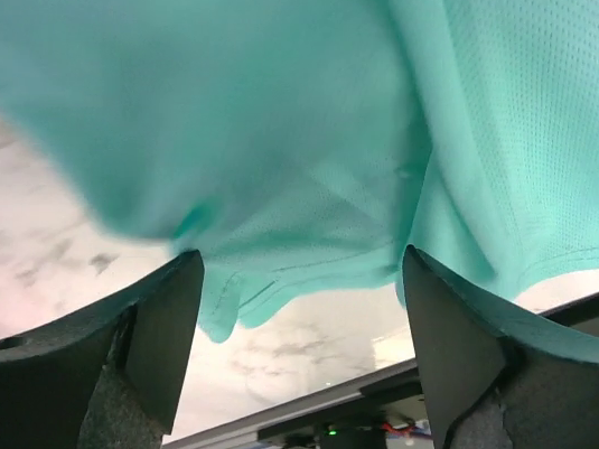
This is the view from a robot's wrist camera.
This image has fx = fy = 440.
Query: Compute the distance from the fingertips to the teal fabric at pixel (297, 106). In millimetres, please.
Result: Around 51 mm.
